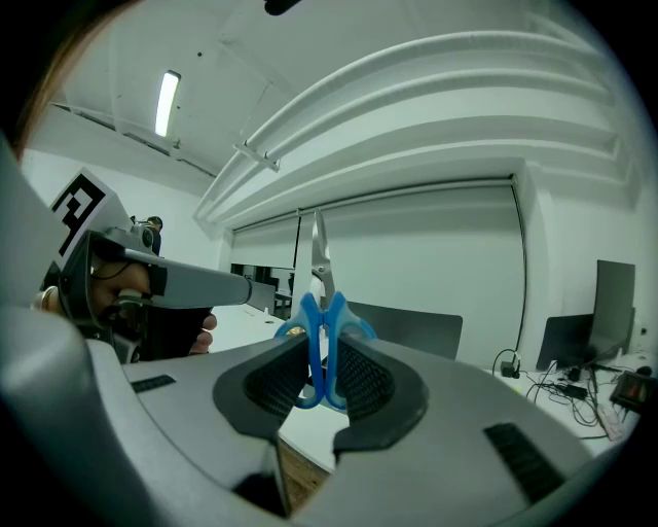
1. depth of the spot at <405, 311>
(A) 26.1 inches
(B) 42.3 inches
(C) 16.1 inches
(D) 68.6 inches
A
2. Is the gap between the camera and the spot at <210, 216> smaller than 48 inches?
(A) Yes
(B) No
B
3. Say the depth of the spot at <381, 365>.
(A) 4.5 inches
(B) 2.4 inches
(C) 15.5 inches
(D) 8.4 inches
B
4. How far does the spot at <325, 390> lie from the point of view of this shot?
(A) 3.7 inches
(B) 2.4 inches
A
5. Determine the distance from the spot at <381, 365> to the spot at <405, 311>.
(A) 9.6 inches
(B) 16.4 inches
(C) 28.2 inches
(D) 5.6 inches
C
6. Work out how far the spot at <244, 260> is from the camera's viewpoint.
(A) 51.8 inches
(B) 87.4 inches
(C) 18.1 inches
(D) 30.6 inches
B
